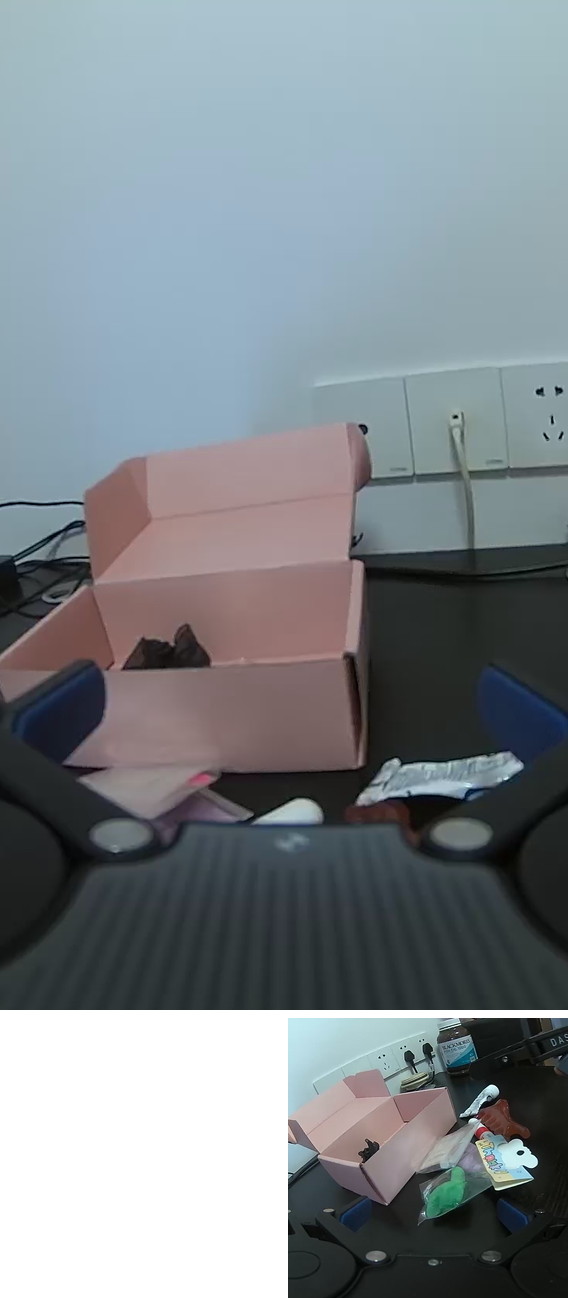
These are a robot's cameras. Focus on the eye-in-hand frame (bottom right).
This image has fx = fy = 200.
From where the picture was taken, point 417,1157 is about 9.3 in away.
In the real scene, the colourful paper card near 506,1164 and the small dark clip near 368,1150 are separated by 7.7 in, point to point.
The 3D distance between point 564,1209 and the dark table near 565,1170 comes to 1.9 in.
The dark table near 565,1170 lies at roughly 6.1 in from the camera.
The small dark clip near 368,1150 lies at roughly 11.0 in from the camera.
